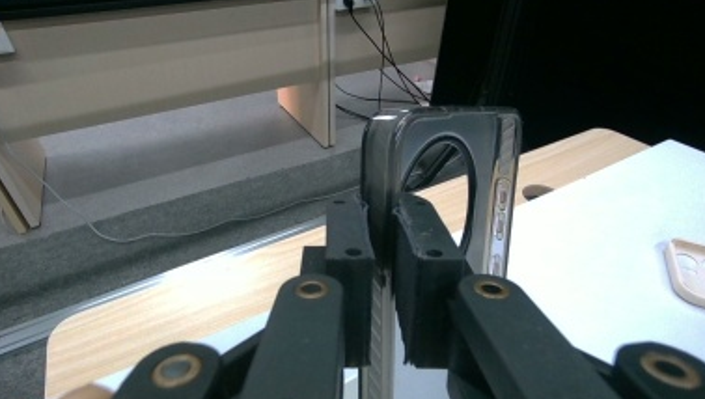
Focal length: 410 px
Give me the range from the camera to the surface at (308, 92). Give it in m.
~1.84 m.
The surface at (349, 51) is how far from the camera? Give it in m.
~1.65 m.
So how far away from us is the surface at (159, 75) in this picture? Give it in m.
~1.37 m.
